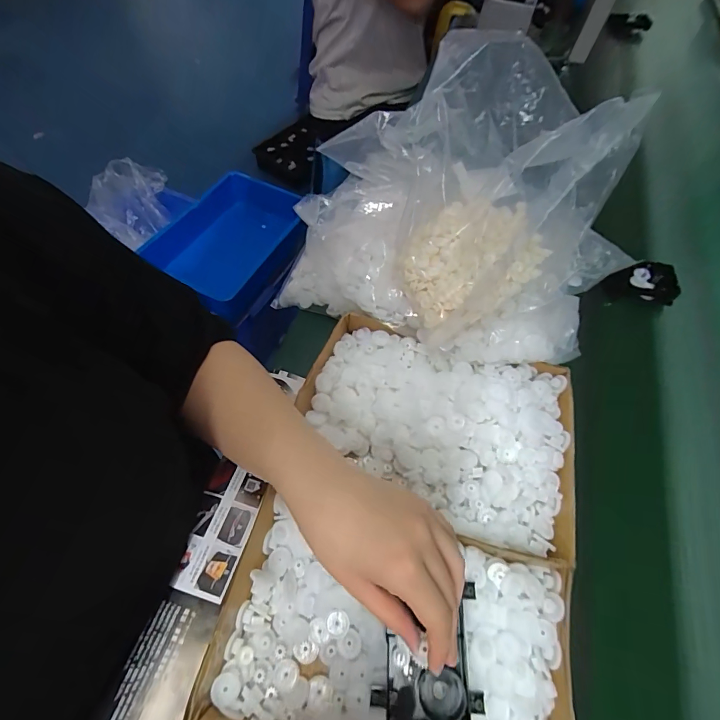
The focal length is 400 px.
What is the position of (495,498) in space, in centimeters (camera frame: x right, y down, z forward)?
(13.0, 13.2, 38.3)

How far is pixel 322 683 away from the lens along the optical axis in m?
0.323

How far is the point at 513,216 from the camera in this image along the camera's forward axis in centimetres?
46.8

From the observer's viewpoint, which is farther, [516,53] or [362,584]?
[516,53]

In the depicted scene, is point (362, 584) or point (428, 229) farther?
point (428, 229)

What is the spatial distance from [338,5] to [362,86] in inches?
6.27

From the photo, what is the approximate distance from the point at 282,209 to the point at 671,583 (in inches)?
42.98

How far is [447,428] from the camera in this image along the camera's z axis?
15.86 inches

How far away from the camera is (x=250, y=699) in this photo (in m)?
0.307

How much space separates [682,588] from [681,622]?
0.048 m

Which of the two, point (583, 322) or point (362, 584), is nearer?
point (362, 584)

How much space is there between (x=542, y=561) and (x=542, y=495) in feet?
0.195

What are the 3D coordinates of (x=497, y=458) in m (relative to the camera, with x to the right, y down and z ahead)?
(0.136, 0.097, 0.396)

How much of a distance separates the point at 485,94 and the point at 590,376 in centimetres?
43.3

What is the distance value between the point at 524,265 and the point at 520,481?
0.224m

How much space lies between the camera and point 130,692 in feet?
1.029

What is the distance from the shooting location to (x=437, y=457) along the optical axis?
0.405m

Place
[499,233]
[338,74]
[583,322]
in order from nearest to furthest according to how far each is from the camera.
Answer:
[499,233], [583,322], [338,74]

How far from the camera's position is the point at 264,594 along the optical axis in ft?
1.120

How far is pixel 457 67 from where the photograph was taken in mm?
375

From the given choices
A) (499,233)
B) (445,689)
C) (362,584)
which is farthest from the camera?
(499,233)

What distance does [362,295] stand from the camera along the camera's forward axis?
18.75 inches

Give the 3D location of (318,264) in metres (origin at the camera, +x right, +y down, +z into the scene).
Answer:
(-0.052, -0.120, 0.500)
